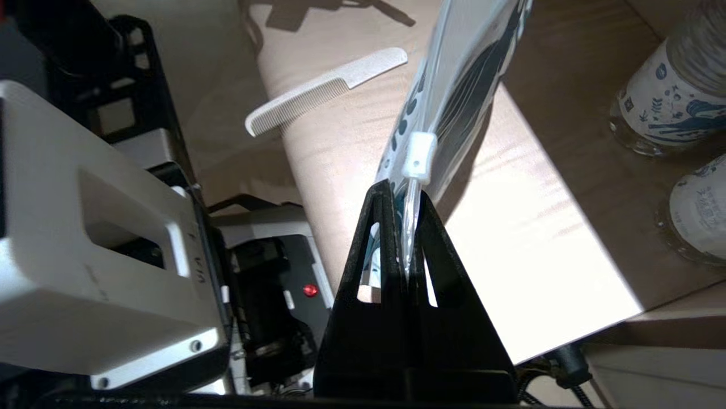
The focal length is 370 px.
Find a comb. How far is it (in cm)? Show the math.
Pixel: (298, 101)
Edges: (246, 128), (401, 49)
Apparent size = sqrt((401 - 246)^2 + (128 - 49)^2) = 174 px
Physical size: about 16.5 cm
Distance = focal length * physical size / apparent size = 370 * 16.5 / 174 = 35.1 cm
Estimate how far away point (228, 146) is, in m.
1.294
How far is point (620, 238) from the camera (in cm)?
27.5
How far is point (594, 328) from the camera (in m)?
0.256
